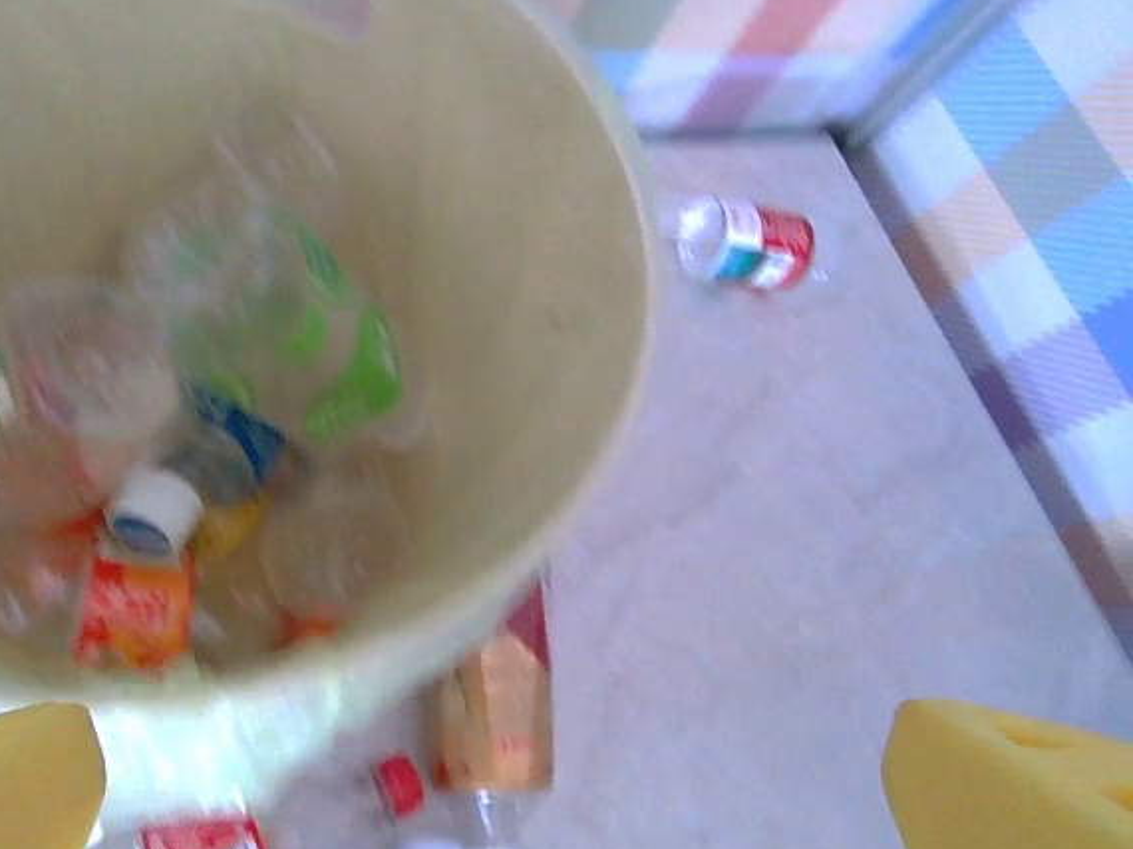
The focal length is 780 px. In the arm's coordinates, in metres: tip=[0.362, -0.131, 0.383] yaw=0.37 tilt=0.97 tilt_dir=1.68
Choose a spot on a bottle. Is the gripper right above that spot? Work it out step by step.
Bottle: pixel (30, 430)
Spot straight below the gripper: (253, 818)
Offset right in the image ≈ -0.096 m
Offset up in the image ≈ 0.108 m
Image right, in the arm's axes = (cos(yaw), sin(yaw)) = (cos(0.37), sin(0.37)) = (0.932, 0.362)
Image up, in the arm's axes = (-sin(yaw), cos(yaw)) = (-0.362, 0.932)
Move = offset right × image right + offset up × image up = -0.096 × (0.932, 0.362) + 0.108 × (-0.362, 0.932) = (-0.129, 0.066) m
New position = tip + move = (0.362, -0.131) + (-0.129, 0.066) = (0.233, -0.065) m
Distance to move = √((-0.129)² + 0.066²) = 0.145 m
Lined up (within 0.02 m)? 0.145 ≥ 0.02, so no
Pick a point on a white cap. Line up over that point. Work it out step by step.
White cap: pixel (154, 513)
Spot straight below the gripper: (253, 818)
Offset right in the image ≈ -0.059 m
Offset up in the image ≈ 0.103 m
Image right, in the arm's axes = (cos(yaw), sin(yaw)) = (cos(0.37), sin(0.37)) = (0.932, 0.362)
Image up, in the arm's axes = (-sin(yaw), cos(yaw)) = (-0.362, 0.932)
Move = offset right × image right + offset up × image up = -0.059 × (0.932, 0.362) + 0.103 × (-0.362, 0.932) = (-0.092, 0.075) m
New position = tip + move = (0.362, -0.131) + (-0.092, 0.075) = (0.270, -0.056) m
Distance to move = √((-0.092)² + 0.075²) = 0.119 m
Already lined up (within 0.02 m)? 0.119 ≥ 0.02, so no
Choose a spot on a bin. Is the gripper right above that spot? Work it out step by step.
Bin: pixel (40, 98)
Spot straight below the gripper: (253, 818)
Offset right in the image ≈ -0.122 m
Offset up in the image ≈ 0.241 m
Image right, in the arm's axes = (cos(yaw), sin(yaw)) = (cos(0.37), sin(0.37)) = (0.932, 0.362)
Image up, in the arm's axes = (-sin(yaw), cos(yaw)) = (-0.362, 0.932)
Move = offset right × image right + offset up × image up = -0.122 × (0.932, 0.362) + 0.241 × (-0.362, 0.932) = (-0.201, 0.180) m
New position = tip + move = (0.362, -0.131) + (-0.201, 0.180) = (0.161, 0.049) m
Distance to move = √((-0.201)² + 0.180²) = 0.270 m
Lined up (within 0.02 m)? 0.270 ≥ 0.02, so no
